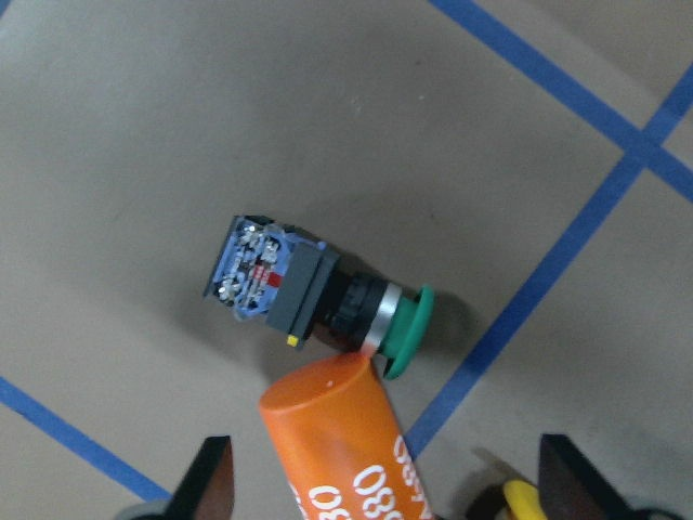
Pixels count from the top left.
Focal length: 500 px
The range from the camera to the spot at (667, 438) is 211 mm.
From the spot at (379, 142) to the spot at (667, 438) it is 173 mm.
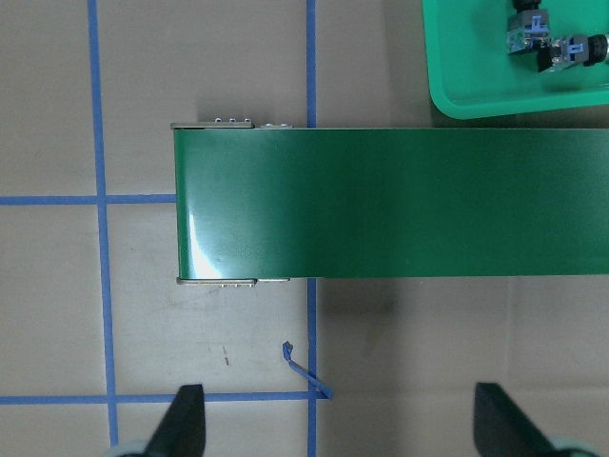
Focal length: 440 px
The range from the camera to the spot at (37, 237) is 503 mm.
From the spot at (284, 389) to the spot at (37, 237) it is 338 mm.
